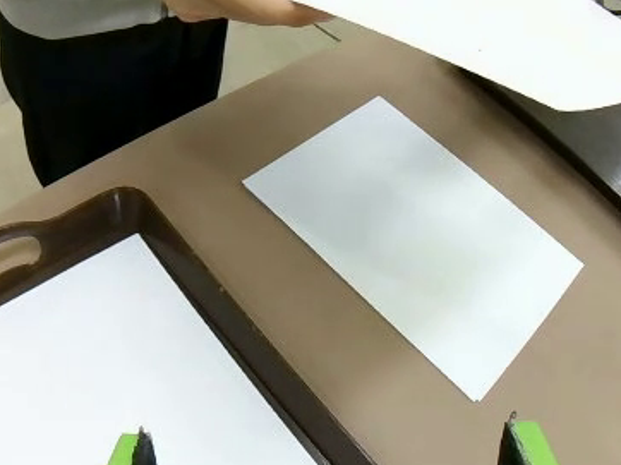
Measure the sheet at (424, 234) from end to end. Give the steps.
Actual span ≈ 29.7 cm
Endpoints: (318, 134), (531, 336)
Span in the image = √((531 − 318)² + (336 − 134)²) = 294 px
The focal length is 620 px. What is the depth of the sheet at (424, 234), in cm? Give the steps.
Depth = focal length × actual span ÷ span in the image = 620 × 29.7 ÷ 294 = 62.6 cm
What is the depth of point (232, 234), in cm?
55.9
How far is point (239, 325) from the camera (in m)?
0.488
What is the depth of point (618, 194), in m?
0.646
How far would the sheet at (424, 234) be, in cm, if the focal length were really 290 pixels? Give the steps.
Depth = focal length × actual span ÷ span in the image = 290 × 29.7 ÷ 294 = 29.3 cm
